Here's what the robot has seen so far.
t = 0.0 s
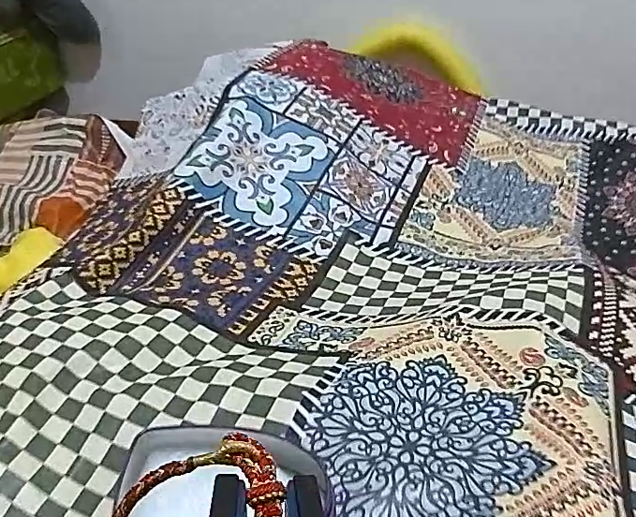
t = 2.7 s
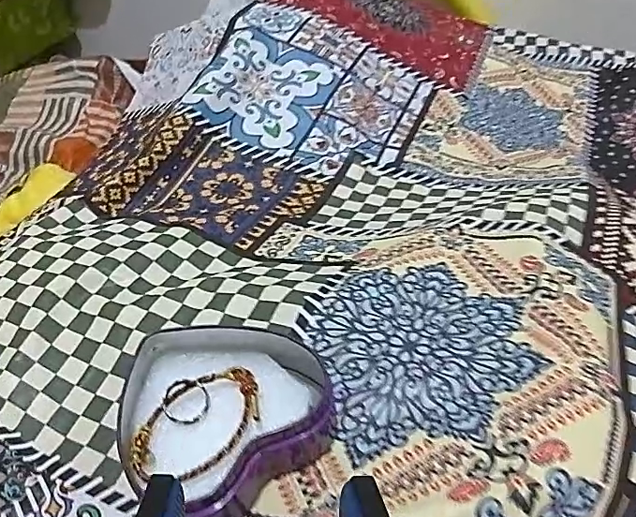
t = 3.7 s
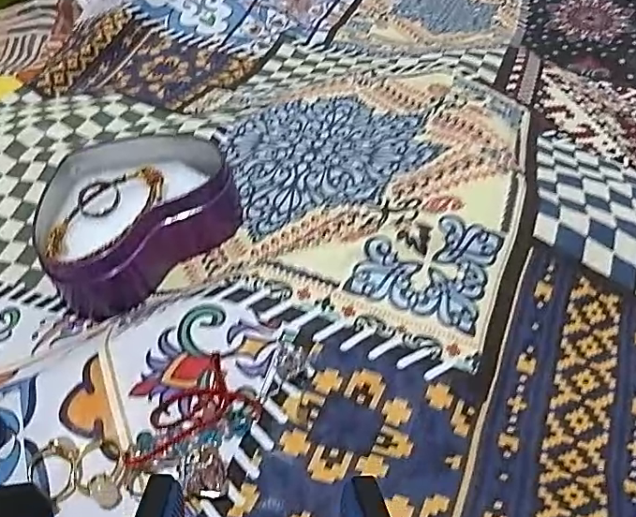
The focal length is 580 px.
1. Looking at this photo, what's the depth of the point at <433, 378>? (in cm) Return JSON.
{"answer_cm": 19.0}
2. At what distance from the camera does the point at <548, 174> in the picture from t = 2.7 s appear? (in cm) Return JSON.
{"answer_cm": 47.8}
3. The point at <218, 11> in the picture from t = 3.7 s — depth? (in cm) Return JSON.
{"answer_cm": 52.7}
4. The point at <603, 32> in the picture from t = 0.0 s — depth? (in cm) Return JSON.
{"answer_cm": 112.6}
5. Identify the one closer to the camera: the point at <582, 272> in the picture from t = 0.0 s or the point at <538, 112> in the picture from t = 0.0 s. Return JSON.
{"answer": "point at <582, 272> in the picture from t = 0.0 s"}
